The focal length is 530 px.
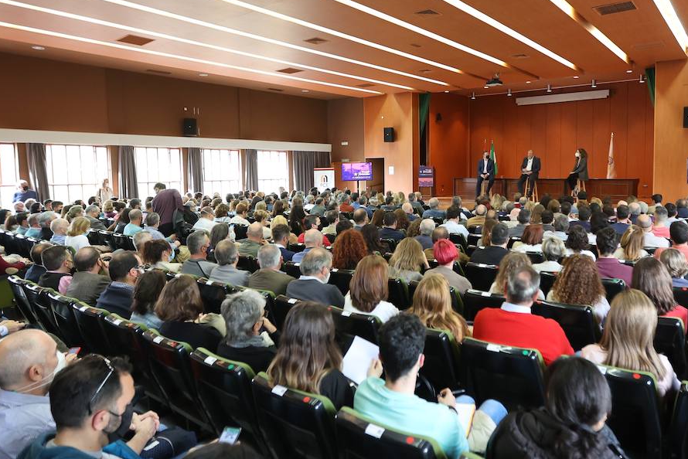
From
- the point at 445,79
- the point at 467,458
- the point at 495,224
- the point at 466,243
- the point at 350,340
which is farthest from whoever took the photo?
the point at 445,79

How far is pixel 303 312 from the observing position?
95.1 inches

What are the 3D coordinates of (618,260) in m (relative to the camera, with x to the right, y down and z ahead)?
(2.55, 0.28, 4.59)

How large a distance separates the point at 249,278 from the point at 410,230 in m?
2.32

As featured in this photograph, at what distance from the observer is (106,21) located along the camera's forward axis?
10.2 meters

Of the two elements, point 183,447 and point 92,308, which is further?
point 92,308

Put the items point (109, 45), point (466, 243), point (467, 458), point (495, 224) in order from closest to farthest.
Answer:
point (467, 458) < point (495, 224) < point (466, 243) < point (109, 45)

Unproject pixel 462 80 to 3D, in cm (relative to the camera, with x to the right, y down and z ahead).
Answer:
(380, -473, 1627)

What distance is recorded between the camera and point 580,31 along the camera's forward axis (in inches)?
394

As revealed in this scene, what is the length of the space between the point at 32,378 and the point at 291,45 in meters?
10.6

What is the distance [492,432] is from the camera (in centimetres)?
216

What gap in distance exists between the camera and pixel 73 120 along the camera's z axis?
15945 millimetres

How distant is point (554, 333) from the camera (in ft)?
9.22

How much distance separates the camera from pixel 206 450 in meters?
1.21

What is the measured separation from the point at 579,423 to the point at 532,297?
4.90ft

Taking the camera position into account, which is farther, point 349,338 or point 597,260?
point 597,260

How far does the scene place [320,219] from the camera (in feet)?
30.5

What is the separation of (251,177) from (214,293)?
16.0 meters

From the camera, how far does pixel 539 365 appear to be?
8.14ft

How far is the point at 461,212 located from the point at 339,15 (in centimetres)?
412

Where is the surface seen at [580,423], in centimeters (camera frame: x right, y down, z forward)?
(74, 60, 157)

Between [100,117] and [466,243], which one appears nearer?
[466,243]

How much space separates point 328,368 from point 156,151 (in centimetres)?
1692
